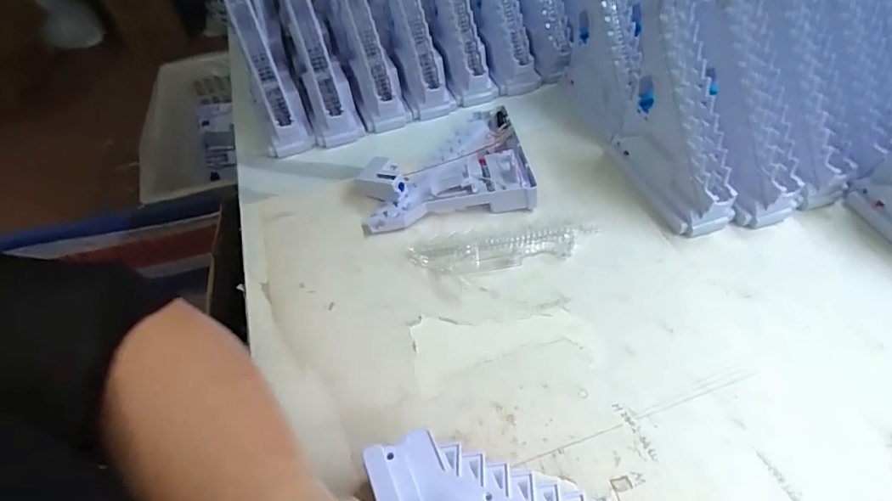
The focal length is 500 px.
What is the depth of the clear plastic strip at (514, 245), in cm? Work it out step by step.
Edges: (406, 252), (596, 232)
Actual size ≈ 16.6 cm
Size in pixels = √((596 - 406)² + (252 - 232)²) = 191 px
Depth = focal length × actual size / size in pixels = 500 × 16.6 / 191 = 43.5 cm
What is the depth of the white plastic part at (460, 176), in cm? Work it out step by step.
Edges: (356, 186), (525, 156)
Actual size ≈ 16.8 cm
Size in pixels = √((525 - 356)² + (186 - 156)²) = 172 px
Depth = focal length × actual size / size in pixels = 500 × 16.8 / 172 = 48.8 cm
